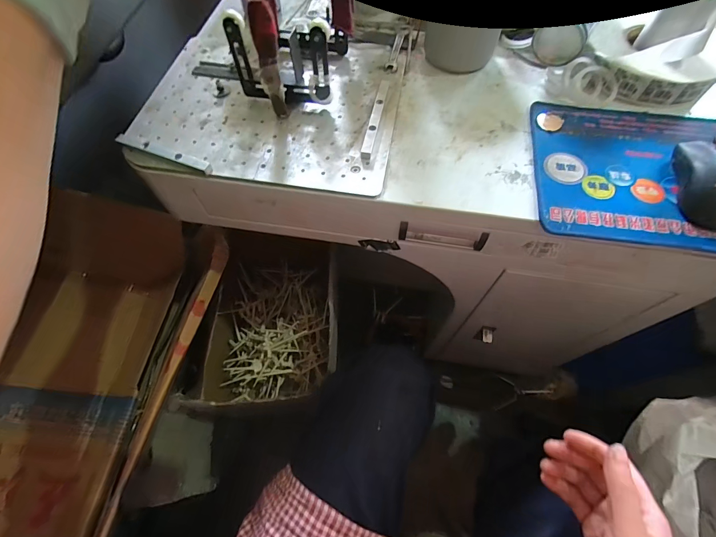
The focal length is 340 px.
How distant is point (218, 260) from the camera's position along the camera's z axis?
2.090ft

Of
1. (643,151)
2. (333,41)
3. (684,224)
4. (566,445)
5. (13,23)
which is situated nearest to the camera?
(13,23)

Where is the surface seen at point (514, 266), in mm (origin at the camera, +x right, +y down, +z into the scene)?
(218, -3, 479)

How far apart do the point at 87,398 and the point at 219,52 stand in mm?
668

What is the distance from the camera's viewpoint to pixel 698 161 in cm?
37.8

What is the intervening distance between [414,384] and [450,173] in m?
0.271

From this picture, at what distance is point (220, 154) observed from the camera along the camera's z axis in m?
0.431

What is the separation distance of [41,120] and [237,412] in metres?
0.792

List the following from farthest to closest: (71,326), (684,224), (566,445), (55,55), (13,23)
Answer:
(71,326), (684,224), (566,445), (55,55), (13,23)

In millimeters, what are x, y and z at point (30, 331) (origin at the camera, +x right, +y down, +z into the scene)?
(-634, 121, 668)

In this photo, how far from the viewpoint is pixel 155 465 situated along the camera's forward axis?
0.644m

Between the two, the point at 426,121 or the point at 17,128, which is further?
the point at 426,121

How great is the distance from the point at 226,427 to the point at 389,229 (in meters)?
0.725

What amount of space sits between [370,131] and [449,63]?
0.197 metres

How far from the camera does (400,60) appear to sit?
1.678 feet

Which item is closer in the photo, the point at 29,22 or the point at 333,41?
the point at 29,22

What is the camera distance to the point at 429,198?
40.0cm

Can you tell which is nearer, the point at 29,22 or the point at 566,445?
the point at 29,22

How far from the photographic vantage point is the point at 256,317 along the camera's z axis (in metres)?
0.882

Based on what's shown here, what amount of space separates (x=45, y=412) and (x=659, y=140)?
3.489 feet

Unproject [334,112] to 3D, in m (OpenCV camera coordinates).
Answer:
(-0.032, -0.210, 0.464)

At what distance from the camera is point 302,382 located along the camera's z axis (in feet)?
2.469

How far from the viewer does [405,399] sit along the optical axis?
0.439 meters
